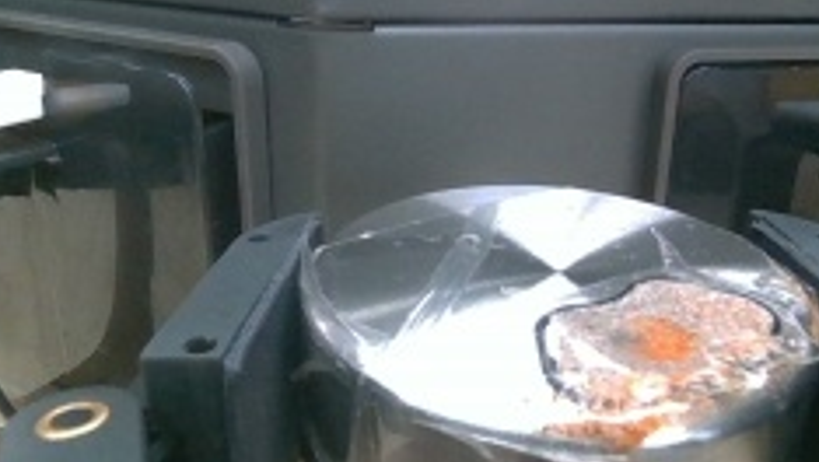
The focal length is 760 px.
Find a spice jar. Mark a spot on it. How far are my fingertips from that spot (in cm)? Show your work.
Where the fingertips would meet: at (531, 265), depth ≈ 11.2 cm
Spice jar: at (558, 376), depth ≈ 7.0 cm
Ahead = object depth - fingertip depth = 7.0 - 11.2 = -4.2 cm
Right of the fingertips ≈ -0.2 cm
Down from the fingertips ≈ 0.8 cm
Straight-line distance = √(ahead² + right² + down²) = √((-4.2)² + (-0.2)² + 0.8²) = 4.3 cm
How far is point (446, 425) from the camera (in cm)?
6.5
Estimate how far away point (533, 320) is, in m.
0.078
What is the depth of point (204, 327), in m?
0.075
